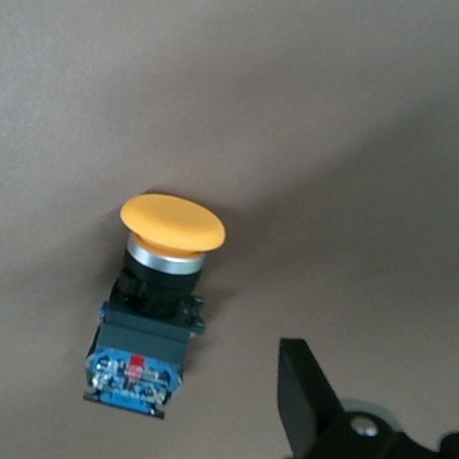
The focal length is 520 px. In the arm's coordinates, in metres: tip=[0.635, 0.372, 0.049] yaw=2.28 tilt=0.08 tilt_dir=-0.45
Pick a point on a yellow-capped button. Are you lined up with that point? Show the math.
Yellow-capped button: at (171, 224)
Spot straight below the gripper: (140, 312)
Error right in the picture ≈ 0.012 m
Error up in the picture ≈ 0.034 m
Picture right, in the arm's axes = (cos(yaw), sin(yaw)) = (cos(2.28), sin(2.28)) = (-0.651, 0.759)
Picture up, in the arm's axes = (-sin(yaw), cos(yaw)) = (-0.759, -0.651)
Move = error right · picture right + error up · picture up = 0.012 · (-0.651, 0.759) + 0.034 · (-0.759, -0.651) = (-0.034, -0.013) m
New position = tip + move = (0.635, 0.372) + (-0.034, -0.013) = (0.601, 0.359) m
Length of the move = √((-0.034)² + (-0.013)²) = 0.036 m
Lined up (within 0.02 m)? 0.036 ≥ 0.02, so no
